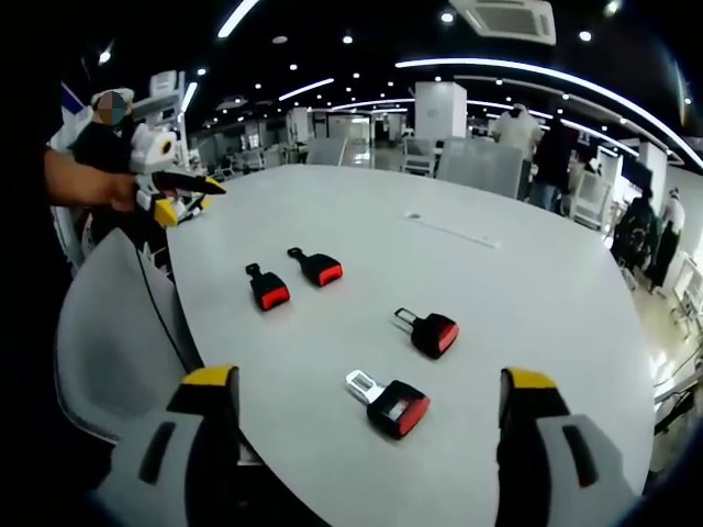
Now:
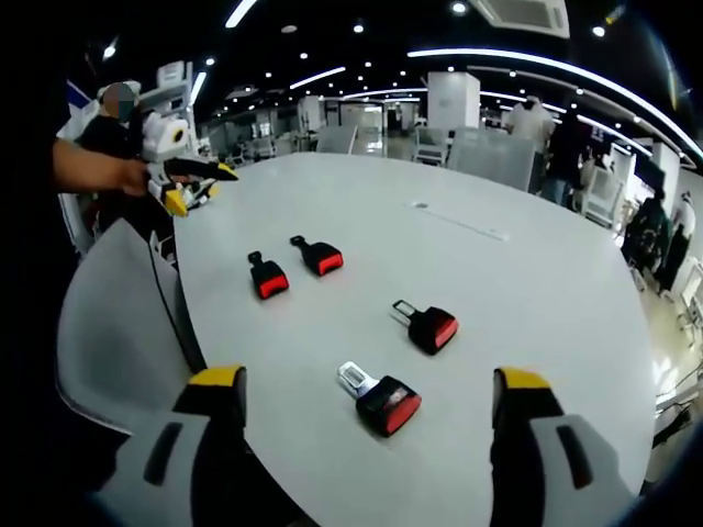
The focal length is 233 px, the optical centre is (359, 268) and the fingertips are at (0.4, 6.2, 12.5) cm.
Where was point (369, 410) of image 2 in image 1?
[381, 414]
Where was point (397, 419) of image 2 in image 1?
[408, 422]
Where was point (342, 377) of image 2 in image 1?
[350, 384]
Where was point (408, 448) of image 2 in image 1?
[417, 450]
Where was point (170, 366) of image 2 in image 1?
[172, 379]
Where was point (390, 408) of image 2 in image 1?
[401, 412]
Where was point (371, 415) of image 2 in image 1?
[383, 419]
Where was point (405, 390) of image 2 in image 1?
[415, 393]
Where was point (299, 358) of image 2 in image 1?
[305, 368]
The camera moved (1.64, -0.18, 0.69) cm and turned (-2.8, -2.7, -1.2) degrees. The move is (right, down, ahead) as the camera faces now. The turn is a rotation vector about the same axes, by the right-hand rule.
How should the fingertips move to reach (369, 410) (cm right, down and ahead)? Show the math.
Match in image 1: (381, 414)
Lens distortion: too large to triangulate
Depth by eye ≈ 18.1 cm
Right of the camera ≈ 0.9 cm
Down from the camera ≈ 12.7 cm
Offset = (right, down, depth) - fingertips = (0.9, 12.7, 18.1) - (0.4, 6.2, 12.5) = (0.5, 6.5, 5.6) cm
Would the fingertips close on that exact spot? no
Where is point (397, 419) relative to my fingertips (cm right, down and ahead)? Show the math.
Match in image 1: (408, 422)
Lens distortion: too large to triangulate
Depth by eye ≈ 17.4 cm
Right of the camera ≈ 3.4 cm
Down from the camera ≈ 13.5 cm
Offset = (right, down, depth) - fingertips = (3.4, 13.5, 17.4) - (0.4, 6.2, 12.5) = (3.0, 7.3, 4.9) cm
Would the fingertips close on that exact spot? no
